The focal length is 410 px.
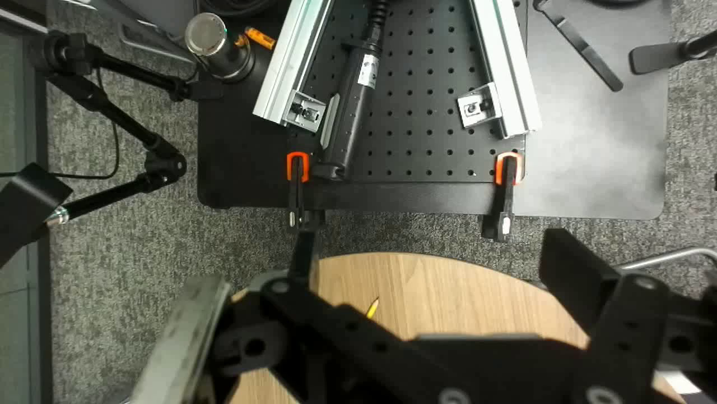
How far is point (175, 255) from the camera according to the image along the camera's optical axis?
1452 millimetres

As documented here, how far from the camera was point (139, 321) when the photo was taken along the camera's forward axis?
1.49 metres

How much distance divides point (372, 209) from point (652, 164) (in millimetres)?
357

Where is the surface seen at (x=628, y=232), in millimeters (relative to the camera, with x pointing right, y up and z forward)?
(753, -80, 1155)

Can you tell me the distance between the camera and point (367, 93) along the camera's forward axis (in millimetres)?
546

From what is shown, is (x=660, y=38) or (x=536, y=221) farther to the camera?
(x=536, y=221)

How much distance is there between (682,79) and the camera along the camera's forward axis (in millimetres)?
1113

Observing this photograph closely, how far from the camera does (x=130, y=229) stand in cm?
149.0

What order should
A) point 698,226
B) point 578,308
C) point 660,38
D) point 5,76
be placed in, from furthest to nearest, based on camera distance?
point 5,76 > point 698,226 > point 660,38 > point 578,308

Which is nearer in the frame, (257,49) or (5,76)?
(257,49)

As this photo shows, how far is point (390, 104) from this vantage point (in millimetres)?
559

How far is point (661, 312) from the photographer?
10.1 cm

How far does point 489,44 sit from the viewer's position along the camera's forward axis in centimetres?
50.4

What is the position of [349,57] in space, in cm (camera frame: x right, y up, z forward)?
(-1.4, 19.6, 55.1)

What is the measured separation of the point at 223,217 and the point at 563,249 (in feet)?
4.52

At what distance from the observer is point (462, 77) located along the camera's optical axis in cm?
53.6

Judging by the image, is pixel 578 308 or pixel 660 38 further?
pixel 660 38

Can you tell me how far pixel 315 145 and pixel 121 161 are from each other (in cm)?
122.5

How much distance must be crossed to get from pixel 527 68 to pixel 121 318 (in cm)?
158.1

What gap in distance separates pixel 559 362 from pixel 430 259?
19.15 inches

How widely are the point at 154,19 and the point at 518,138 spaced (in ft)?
1.80

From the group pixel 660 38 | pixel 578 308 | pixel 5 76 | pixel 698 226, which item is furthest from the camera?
pixel 5 76

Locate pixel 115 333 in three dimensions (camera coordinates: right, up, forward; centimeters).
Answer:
(-89.8, -47.4, 150.7)
